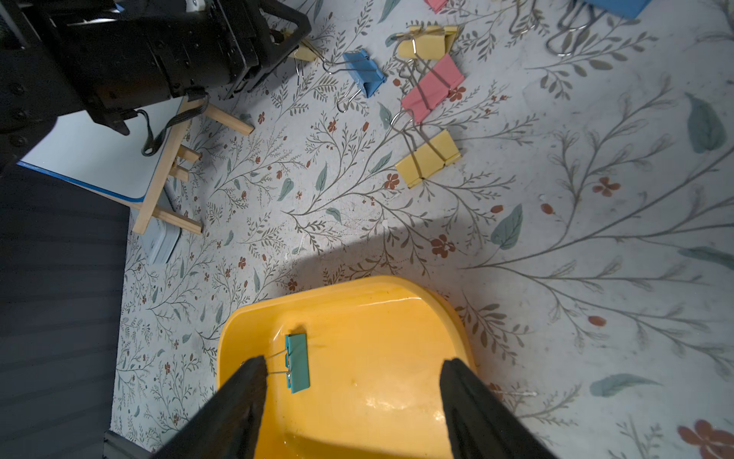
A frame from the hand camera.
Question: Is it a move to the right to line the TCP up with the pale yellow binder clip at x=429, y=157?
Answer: Yes.

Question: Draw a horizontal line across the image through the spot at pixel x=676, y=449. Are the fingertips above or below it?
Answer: Above.

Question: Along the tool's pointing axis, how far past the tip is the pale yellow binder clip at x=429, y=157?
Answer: 15.9 cm.

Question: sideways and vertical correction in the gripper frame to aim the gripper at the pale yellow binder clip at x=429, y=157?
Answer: Right: 6.1 cm, then up: 3.8 cm.

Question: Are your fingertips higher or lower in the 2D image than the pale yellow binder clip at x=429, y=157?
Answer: Lower.

